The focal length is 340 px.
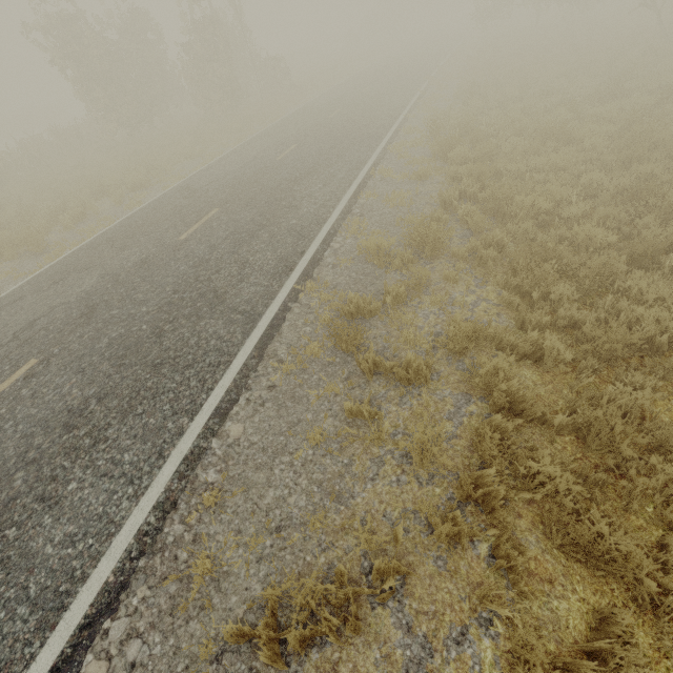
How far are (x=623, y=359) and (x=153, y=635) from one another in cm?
601

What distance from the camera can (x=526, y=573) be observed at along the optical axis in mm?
2645

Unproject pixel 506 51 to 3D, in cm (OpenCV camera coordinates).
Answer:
(1076, -1808, 2131)

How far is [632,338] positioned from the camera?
3.91 meters

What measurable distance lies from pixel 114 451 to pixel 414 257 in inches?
220

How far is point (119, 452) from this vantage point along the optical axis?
4.14 meters

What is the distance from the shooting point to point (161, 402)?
4633mm

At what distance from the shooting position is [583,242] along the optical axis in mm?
5746

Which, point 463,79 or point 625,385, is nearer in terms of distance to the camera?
point 625,385

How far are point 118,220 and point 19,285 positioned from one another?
139 inches

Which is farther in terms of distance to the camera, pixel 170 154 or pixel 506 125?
pixel 170 154

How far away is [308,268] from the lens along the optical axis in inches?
266

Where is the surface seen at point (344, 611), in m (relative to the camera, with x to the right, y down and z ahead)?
(0.07, 2.32, 2.84)

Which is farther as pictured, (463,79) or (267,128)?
(463,79)

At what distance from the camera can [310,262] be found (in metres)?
6.88

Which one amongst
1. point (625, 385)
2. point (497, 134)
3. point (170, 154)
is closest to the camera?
point (625, 385)

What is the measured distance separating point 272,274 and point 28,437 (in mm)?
4388

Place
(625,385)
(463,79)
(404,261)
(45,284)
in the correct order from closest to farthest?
(625,385) → (404,261) → (45,284) → (463,79)

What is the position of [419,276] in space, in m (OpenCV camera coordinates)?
(1.36, -1.00, 5.56)

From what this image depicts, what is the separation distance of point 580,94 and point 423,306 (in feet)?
44.8

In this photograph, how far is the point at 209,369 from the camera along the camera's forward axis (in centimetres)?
498

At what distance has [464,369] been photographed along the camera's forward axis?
4477 mm

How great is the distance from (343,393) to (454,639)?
2.60 metres
